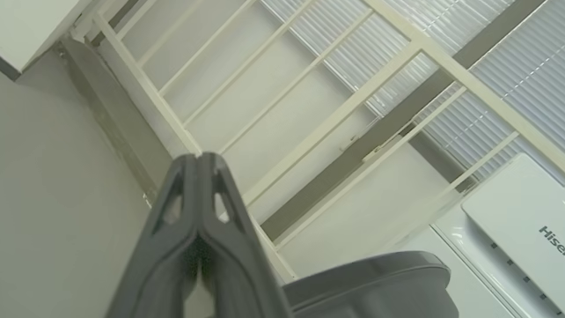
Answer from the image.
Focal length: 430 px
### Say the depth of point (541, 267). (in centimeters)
approximately 49.9 centimeters

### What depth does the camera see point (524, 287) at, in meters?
approximately 0.498 meters

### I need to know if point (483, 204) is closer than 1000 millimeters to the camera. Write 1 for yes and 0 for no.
1

